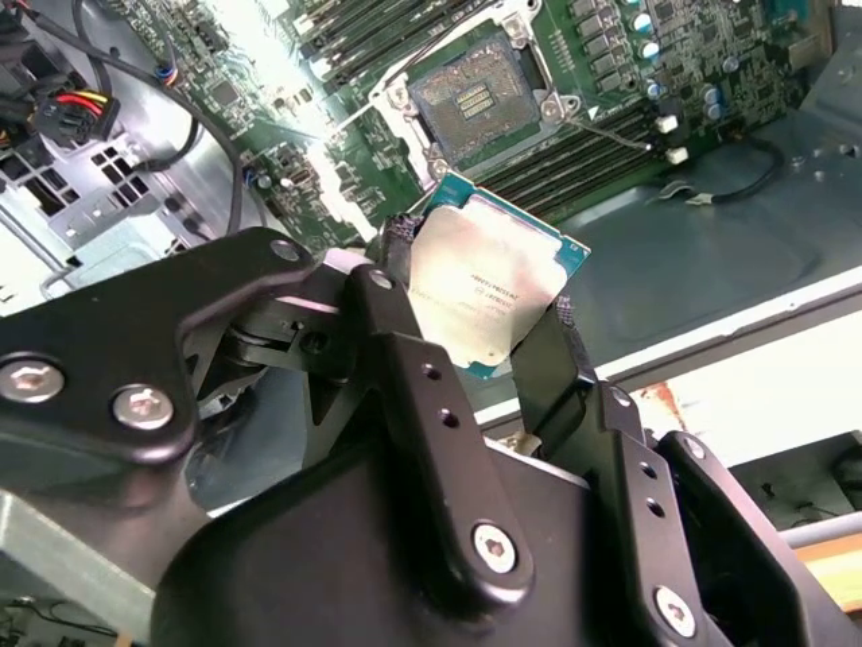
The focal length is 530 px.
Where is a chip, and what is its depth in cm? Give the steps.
Pixel: (492, 289)
Endpoints: (414, 241), (539, 316)
Apparent span = √((539 − 414)² + (316 − 241)²) = 146 px
Physical span ≈ 4.2 cm
Depth = focal length × physical span ÷ apparent span = 530 × 4.2 ÷ 146 = 15.2 cm
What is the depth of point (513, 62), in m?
0.283
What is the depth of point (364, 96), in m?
0.298
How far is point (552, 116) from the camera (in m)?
0.298
